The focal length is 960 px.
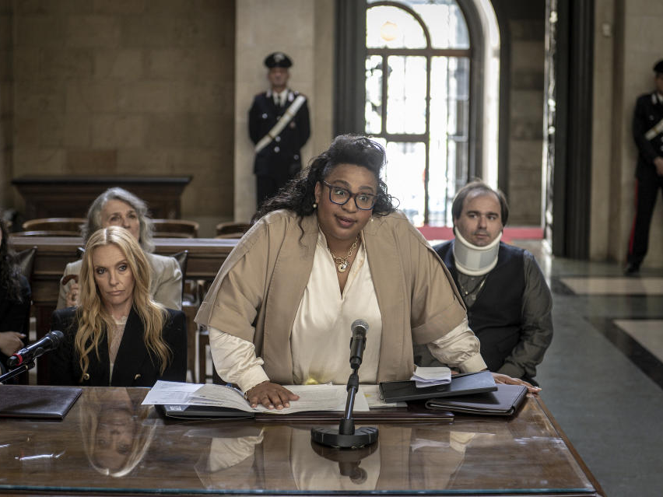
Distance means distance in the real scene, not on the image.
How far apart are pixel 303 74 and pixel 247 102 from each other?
0.65 metres

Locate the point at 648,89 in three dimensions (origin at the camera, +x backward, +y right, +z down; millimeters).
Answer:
(-9468, 3106, -1555)

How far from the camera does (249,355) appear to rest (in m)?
2.65

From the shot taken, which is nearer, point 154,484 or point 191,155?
point 154,484

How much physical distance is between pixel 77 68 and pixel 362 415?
9754 millimetres

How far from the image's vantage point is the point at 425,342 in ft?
9.44

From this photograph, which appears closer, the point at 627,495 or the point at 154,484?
the point at 154,484

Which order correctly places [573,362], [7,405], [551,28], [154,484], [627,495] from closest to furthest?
[154,484], [7,405], [627,495], [573,362], [551,28]

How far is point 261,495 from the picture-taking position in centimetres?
196

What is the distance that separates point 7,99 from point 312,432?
9.69 m

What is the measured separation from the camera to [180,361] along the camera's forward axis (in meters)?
3.30

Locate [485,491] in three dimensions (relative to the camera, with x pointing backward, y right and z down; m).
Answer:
(-1.98, 0.32, 0.50)

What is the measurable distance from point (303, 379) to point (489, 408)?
0.61 metres

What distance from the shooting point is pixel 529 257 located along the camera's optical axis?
3.95 metres

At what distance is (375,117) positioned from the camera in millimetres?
13474

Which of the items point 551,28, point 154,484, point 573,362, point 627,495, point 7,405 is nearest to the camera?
point 154,484

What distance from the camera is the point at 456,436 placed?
91.9 inches

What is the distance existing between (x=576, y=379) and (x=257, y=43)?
5.55 meters

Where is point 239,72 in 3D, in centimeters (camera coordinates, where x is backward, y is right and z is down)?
(-978, -94, -179)

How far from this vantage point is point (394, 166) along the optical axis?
535 inches

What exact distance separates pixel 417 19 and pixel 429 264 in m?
11.0

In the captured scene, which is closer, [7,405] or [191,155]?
[7,405]

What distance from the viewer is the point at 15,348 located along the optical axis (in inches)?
153
